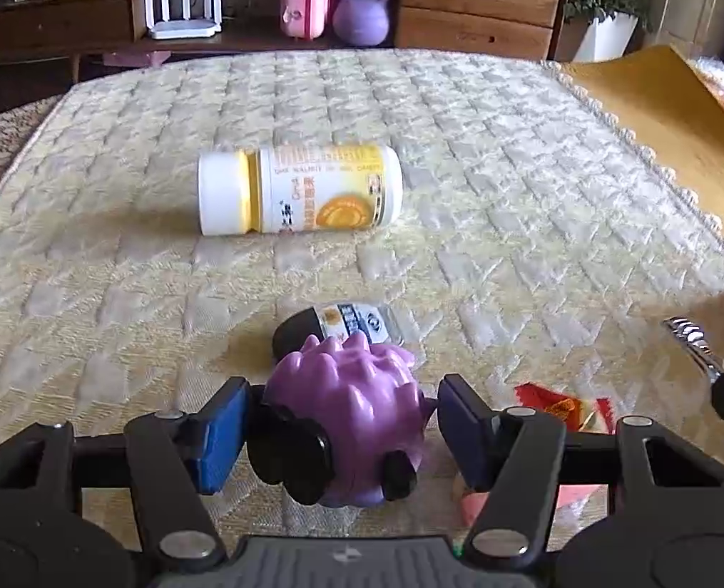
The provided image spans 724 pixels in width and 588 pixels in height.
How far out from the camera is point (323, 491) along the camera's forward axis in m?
0.128

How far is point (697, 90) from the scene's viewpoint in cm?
49.9

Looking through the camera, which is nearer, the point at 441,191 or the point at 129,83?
the point at 441,191

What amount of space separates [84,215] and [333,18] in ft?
4.810

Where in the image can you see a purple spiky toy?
(343, 404)

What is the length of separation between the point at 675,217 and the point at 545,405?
0.247m

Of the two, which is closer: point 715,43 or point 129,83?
point 129,83

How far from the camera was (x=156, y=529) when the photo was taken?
62 millimetres

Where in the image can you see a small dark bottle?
(343, 330)

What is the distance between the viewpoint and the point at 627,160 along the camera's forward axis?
1.336ft

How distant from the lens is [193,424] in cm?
10.3

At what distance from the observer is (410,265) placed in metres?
0.281

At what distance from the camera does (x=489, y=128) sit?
1.374 feet

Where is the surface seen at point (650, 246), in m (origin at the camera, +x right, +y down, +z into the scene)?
(0.191, -0.028, 0.315)

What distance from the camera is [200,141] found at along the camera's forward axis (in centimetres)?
36.1

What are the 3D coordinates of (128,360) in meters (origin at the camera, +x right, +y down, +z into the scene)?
(-0.101, 0.030, 0.217)

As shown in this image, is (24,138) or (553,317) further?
(24,138)

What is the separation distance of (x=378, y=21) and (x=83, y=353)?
4.996ft

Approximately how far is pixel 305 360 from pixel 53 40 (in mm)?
1850
